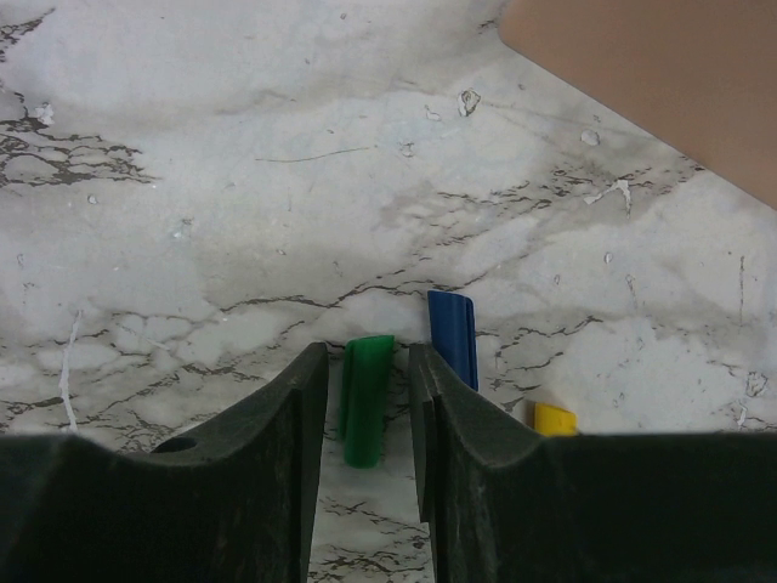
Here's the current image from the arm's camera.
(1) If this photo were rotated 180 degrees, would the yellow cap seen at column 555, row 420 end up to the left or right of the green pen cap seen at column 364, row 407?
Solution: left
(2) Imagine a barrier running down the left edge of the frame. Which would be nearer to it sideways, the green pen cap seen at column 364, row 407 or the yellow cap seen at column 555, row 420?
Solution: the green pen cap
